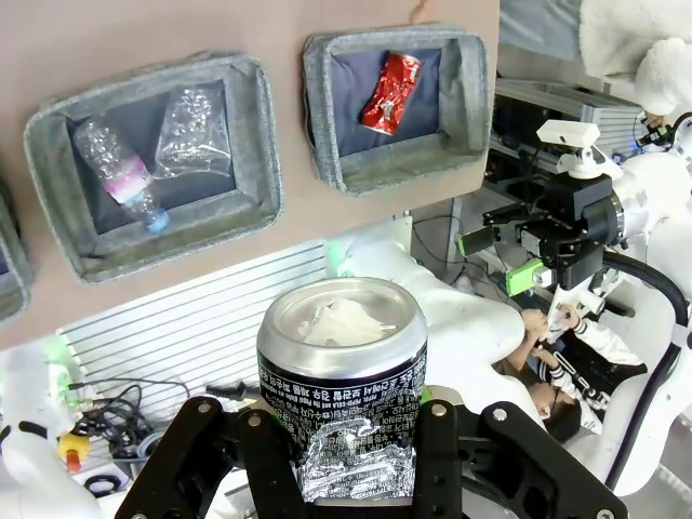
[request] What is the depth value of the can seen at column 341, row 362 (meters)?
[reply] about 0.095 m
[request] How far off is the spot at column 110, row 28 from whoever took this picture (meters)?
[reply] about 0.337 m
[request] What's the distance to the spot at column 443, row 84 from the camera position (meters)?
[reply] about 0.603 m
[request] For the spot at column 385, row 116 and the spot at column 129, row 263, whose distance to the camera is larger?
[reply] the spot at column 385, row 116
